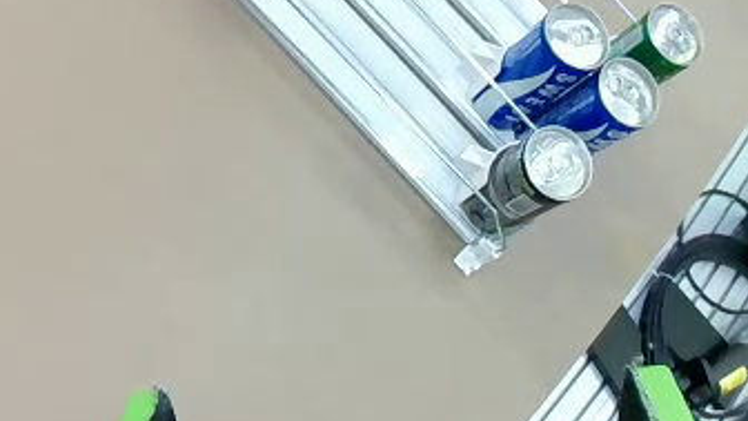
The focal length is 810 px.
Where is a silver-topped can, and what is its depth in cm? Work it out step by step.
Location: (544, 170)
Edges: (511, 146), (539, 212)
Apparent span = √((539 − 511)² + (212 − 146)²) = 72 px
True span ≈ 4.9 cm
Depth = focal length × true span / apparent span = 810 × 4.9 / 72 = 55.1 cm
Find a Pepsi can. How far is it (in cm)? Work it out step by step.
Location: (568, 43)
Edges: (518, 43), (563, 92)
Apparent span = √((563 − 518)² + (92 − 43)²) = 67 px
True span ≈ 4.8 cm
Depth = focal length × true span / apparent span = 810 × 4.8 / 67 = 58.0 cm
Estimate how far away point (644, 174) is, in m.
0.693
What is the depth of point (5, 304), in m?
0.532
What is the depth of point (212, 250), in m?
0.579
